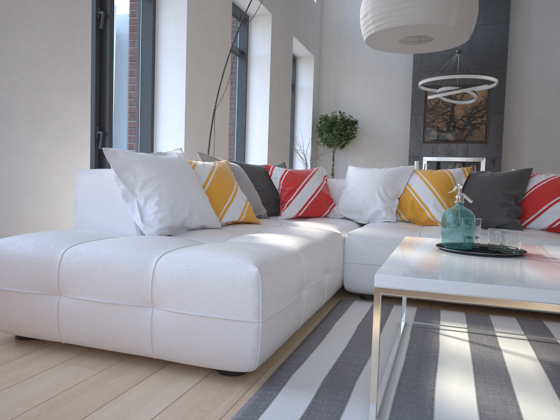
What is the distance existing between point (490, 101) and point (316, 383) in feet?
25.1

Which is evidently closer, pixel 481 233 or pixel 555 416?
pixel 555 416

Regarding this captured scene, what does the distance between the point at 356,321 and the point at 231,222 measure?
89cm

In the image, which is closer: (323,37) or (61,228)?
(61,228)

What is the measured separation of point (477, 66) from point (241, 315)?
788cm

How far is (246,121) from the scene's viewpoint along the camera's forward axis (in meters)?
6.89

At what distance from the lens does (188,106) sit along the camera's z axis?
15.4ft

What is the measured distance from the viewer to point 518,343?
2.14 metres

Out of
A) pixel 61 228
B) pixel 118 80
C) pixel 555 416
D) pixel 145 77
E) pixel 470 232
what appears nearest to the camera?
pixel 555 416

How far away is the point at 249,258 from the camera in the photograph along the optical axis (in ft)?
5.48

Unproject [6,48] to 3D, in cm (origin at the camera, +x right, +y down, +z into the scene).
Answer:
(-154, -91, 274)

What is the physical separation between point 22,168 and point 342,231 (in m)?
1.95

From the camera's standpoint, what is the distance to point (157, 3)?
467cm

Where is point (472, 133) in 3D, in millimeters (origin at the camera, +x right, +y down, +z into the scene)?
(3244, -1288, 8185)

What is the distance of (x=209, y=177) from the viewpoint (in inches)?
107

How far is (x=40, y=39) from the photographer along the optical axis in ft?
9.72

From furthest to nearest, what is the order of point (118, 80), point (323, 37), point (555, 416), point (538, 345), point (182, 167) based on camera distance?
point (323, 37), point (118, 80), point (182, 167), point (538, 345), point (555, 416)

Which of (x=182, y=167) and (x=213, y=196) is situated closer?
(x=182, y=167)

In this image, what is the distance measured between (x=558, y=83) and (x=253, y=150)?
5275mm

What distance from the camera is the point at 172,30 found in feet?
15.2

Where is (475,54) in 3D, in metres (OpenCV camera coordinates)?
(3.28, -2.61, 8.13)

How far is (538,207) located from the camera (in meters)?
3.08

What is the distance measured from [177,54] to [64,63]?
63.7 inches
